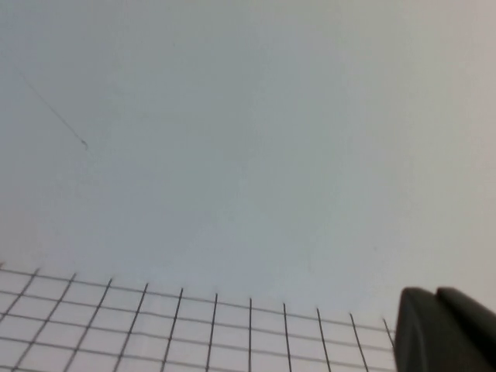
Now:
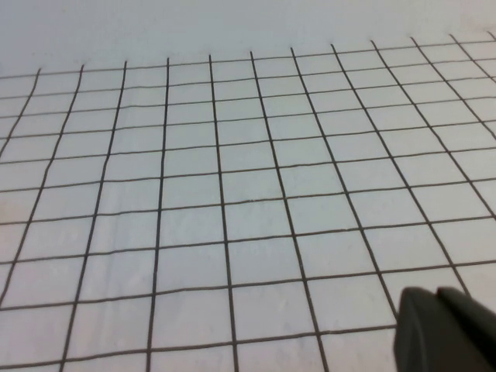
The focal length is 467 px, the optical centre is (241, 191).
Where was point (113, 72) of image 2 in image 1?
[135, 297]
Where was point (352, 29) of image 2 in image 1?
[337, 306]
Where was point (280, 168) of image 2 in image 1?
out of view
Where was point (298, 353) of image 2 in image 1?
out of view
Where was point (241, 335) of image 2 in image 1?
out of view
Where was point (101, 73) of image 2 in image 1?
[125, 296]
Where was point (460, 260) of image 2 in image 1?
out of view
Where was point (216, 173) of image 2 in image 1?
out of view
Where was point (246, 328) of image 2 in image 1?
out of view
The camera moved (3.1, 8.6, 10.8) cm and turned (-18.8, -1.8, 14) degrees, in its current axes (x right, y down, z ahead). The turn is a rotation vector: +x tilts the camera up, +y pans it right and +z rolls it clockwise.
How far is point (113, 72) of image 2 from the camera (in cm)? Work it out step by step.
In image 1: (135, 297)
Lens distortion: small
Corrected for the turn = (135, 297) rotated by (18.8, 1.8, -14) degrees = (162, 163)
Parallax in y = 163 − 72 = 91 px
Pixels from centre = 163 − 191 = -28 px
Depth = (focal length × move down − pixels from centre × move ahead) ÷ parallax = (467 × 8.6 − (-28) × 10.8) ÷ 91 = (4016.2 − (-302.4)) ÷ 91 = 4318.6 ÷ 91 = 47.5 cm
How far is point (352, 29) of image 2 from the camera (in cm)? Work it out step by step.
In image 1: (337, 306)
Lens distortion: small
Corrected for the turn = (337, 306) rotated by (18.8, 1.8, -14) degrees = (357, 124)
Parallax in y = 124 − 29 = 95 px
Pixels from centre = 124 − 191 = -67 px
Depth = (focal length × move down − pixels from centre × move ahead) ÷ parallax = (467 × 8.6 − (-67) × 10.8) ÷ 95 = (4016.2 − (-723.6)) ÷ 95 = 4739.8 ÷ 95 = 49.9 cm
